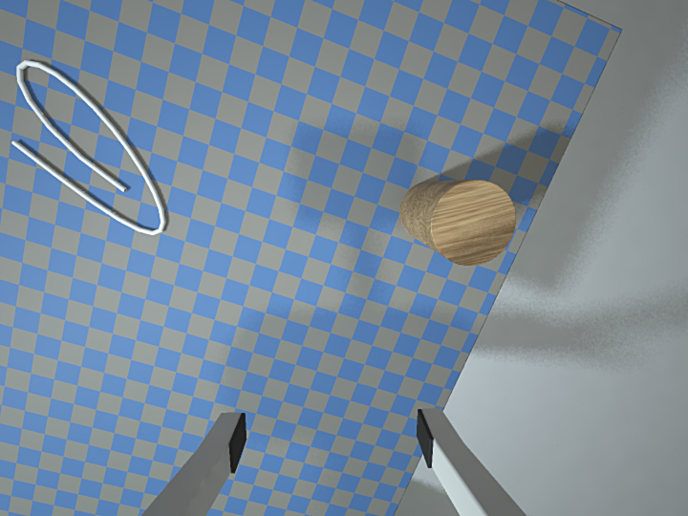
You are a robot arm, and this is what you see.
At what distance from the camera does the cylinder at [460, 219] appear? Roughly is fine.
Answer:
Approximately 184mm.
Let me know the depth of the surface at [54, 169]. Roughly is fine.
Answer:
Approximately 251mm.
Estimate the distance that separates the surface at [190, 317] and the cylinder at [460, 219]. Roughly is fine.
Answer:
Approximately 233mm.
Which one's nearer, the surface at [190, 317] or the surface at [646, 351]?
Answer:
The surface at [190, 317].
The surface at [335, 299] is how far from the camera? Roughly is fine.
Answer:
Approximately 284mm.
